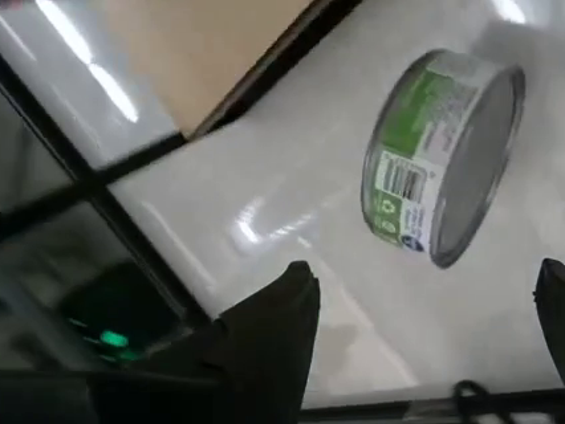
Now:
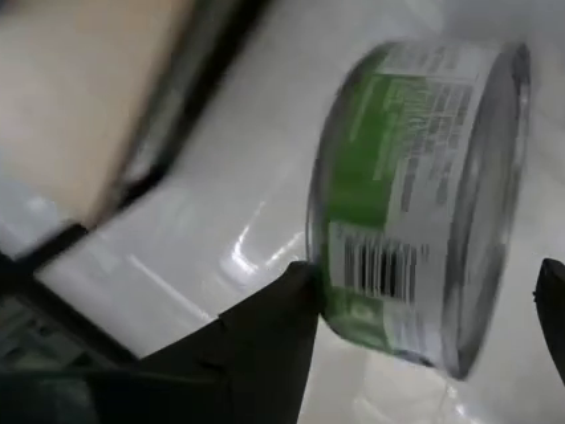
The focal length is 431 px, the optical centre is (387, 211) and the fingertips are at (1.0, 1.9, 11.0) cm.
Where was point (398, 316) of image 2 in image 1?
[409, 211]
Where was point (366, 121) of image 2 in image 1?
[414, 97]
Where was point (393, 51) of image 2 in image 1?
[438, 58]
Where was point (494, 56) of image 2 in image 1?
[494, 75]
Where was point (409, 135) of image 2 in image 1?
[436, 109]
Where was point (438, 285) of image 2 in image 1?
[434, 195]
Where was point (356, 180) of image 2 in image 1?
[401, 130]
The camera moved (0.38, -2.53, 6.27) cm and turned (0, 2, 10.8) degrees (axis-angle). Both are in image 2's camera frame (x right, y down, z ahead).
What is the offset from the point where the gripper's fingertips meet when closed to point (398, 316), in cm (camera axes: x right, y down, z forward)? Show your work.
Same point in image 1: (409, 211)
Lens distortion: small
Without the rotation = (409, 211) rotated by (0, -2, -10.8) degrees = (394, 208)
Shift in y = 208 - 316 = -108 px
Pixels from centre = 208 - 211 = -3 px
Depth = (focal length × move down - pixels from centre × move ahead) / shift = (431 × (-2.53) - (-3) × 6.27) / (-108) = (-1090.43 - (-18.81)) / (-108) = -1071.62 / (-108) = 9.9 cm
Right of the camera = (x - centre x) × depth / focal length = (398 - 387) × 9.9 / 431 = 0.3 cm
Down from the camera = (y - centre y) × depth / focal length = (316 - 211) × 9.9 / 431 = 2.4 cm
From the fingertips = (right, down, depth) - fingertips = (0.3, 2.4, 9.9) - (1.0, 1.9, 11.0) = (-0.7, 0.5, -1.1) cm
Is that point where the fingertips would close? yes
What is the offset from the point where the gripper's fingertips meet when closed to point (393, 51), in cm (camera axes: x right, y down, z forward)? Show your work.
Same point in image 1: (438, 58)
Lens distortion: small
Without the rotation = (438, 58) rotated by (0, -2, -10.8) degrees = (393, 53)
Shift in y = 53 - 51 = 2 px, too small to triangulate
Depth ≈ 10.4 cm
Right of the camera = (x - centre x) × depth / focal length = (393 - 387) × 10.4 / 431 = 0.1 cm
Down from the camera = (y - centre y) × depth / focal length = (51 - 211) × 10.4 / 431 = -3.9 cm
From the fingertips = (right, down, depth) - fingertips = (0.1, -3.9, 10.4) - (1.0, 1.9, 11.0) = (-0.9, -5.8, -0.6) cm
Is that point where the fingertips would close? no
